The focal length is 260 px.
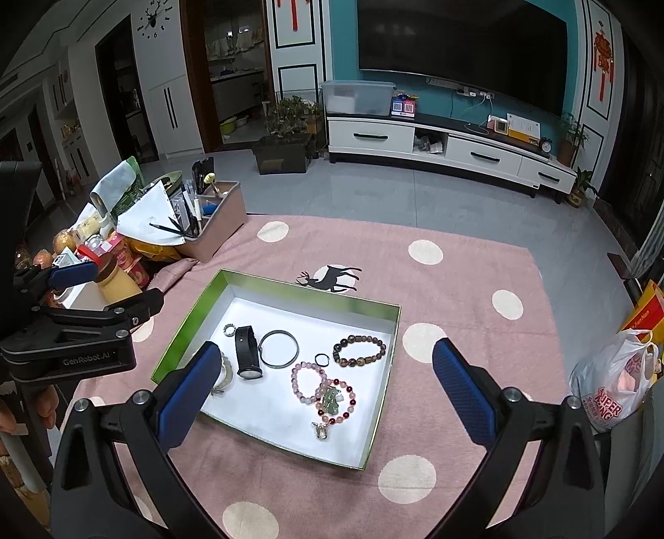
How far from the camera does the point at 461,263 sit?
18.12 inches

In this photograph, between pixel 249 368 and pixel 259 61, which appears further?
pixel 259 61

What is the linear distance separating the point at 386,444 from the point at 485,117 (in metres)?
2.162

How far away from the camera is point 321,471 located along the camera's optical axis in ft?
0.778

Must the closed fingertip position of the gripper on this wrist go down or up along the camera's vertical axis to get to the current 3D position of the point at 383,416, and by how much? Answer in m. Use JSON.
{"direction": "down", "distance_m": 0.152}

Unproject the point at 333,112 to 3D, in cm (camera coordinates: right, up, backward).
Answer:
(3.1, 108.6, -152.6)

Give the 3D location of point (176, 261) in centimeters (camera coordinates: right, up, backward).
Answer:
(-34.2, 1.7, -50.1)

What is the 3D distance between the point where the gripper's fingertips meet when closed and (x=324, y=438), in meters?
0.221

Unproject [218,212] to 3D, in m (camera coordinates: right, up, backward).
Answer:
(-0.228, 0.118, -0.487)

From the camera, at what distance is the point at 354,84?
133.6 centimetres

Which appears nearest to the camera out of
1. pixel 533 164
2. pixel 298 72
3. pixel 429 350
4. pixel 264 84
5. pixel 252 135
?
pixel 429 350

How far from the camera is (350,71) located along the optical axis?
1498 mm

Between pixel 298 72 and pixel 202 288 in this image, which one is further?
pixel 298 72

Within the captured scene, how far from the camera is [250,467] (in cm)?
23.8

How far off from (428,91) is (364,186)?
96.7 centimetres

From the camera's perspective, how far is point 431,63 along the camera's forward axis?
1.250 m

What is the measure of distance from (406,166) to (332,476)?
187.0 centimetres

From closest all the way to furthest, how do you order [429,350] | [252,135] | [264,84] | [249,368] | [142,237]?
[249,368] < [429,350] < [142,237] < [252,135] < [264,84]

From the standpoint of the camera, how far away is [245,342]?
30.9cm

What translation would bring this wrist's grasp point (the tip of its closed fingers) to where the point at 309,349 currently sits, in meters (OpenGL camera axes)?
(-0.029, -0.080, -0.227)

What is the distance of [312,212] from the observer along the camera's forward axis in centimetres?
137.5

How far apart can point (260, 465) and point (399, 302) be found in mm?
323

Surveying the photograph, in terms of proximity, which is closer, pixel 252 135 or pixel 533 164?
pixel 533 164

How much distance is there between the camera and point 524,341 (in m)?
0.328

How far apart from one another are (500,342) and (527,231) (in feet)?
4.485

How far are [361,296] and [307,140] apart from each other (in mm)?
1528

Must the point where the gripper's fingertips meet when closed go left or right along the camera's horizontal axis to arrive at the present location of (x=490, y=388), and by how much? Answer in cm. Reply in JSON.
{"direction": "right", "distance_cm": 5.7}
